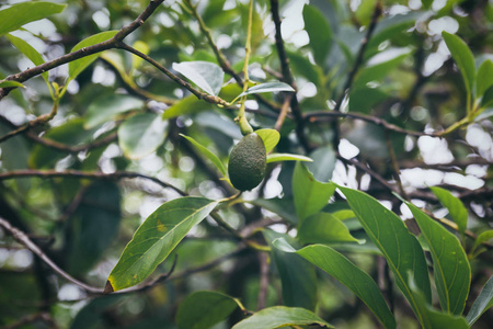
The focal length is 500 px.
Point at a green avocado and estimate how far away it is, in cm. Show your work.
Position in the image: (248, 162)
Edges: (241, 190), (254, 133)
Size in pixels = sqrt((254 - 241)**2 + (190 - 133)**2) = 58 px
True size ~ 6.9 cm
Distance from the camera = focal length * true size / size in pixels = 500 * 6.9 / 58 = 59.5 cm
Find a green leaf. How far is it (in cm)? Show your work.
Position in the image: (392, 245)
Edges: (337, 185), (428, 302)
Size in pixels = sqrt((428 - 337)**2 + (302 - 185)**2) = 148 px
True size ~ 18.5 cm
Distance from the camera = focal length * true size / size in pixels = 500 * 18.5 / 148 = 62.5 cm
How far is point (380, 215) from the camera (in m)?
0.614
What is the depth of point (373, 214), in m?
0.617
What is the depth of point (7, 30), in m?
0.649
